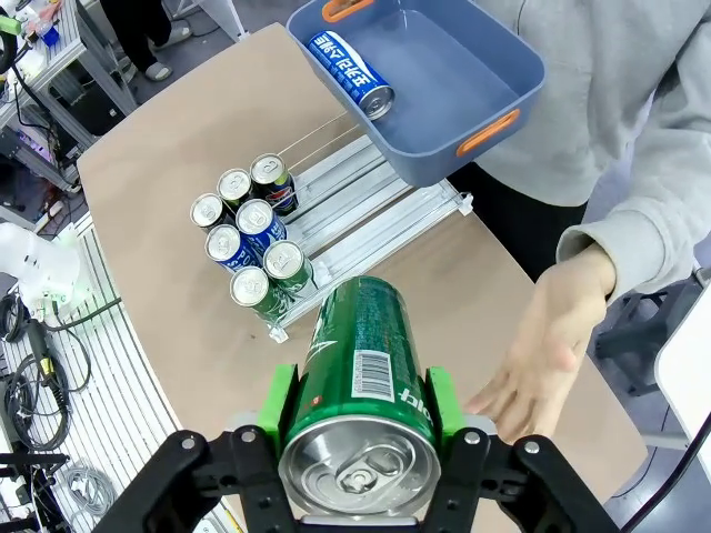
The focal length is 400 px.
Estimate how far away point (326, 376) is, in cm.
11.7
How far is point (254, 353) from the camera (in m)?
0.607
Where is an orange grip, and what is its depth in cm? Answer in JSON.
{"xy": [494, 128], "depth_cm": 35.8}
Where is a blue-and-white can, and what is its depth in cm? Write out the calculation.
Pixel: (260, 227)
Endpoints: (245, 236), (274, 214)
Size in the image = √((274 − 245)² + (236 − 214)²) = 36 px
True size ≈ 4.8 cm
Distance = focal length × true size / size in the image = 400 × 4.8 / 36 = 53.3 cm
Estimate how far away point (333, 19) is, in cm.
42.3
